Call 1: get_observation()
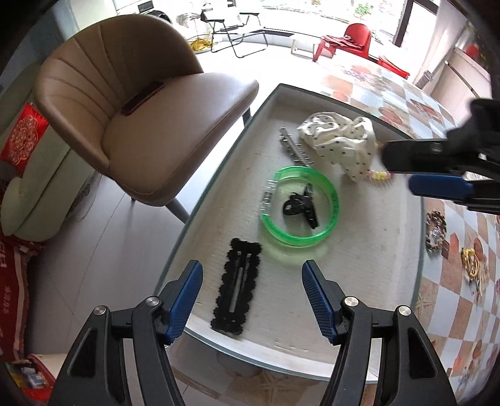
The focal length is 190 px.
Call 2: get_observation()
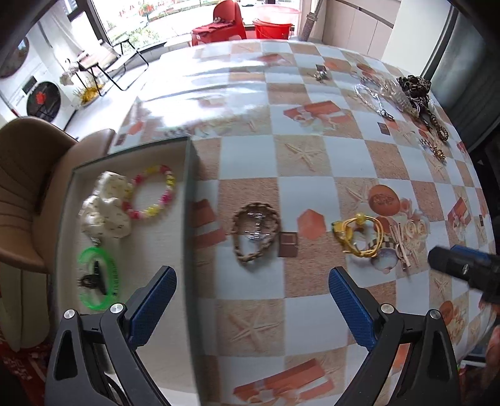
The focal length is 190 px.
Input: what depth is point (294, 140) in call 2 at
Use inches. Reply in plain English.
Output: It's 9.0 inches away.
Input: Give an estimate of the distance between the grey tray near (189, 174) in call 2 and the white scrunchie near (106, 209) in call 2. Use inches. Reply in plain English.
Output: Best guess: 3.8 inches.
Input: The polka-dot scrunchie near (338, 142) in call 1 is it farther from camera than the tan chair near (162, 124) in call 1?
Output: no
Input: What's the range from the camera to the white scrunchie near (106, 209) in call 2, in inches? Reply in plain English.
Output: The depth is 6.0 inches.
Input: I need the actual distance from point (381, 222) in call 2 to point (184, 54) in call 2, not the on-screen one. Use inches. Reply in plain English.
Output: Best guess: 20.7 inches.
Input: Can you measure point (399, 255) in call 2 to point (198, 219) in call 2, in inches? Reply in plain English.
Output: roughly 9.3 inches
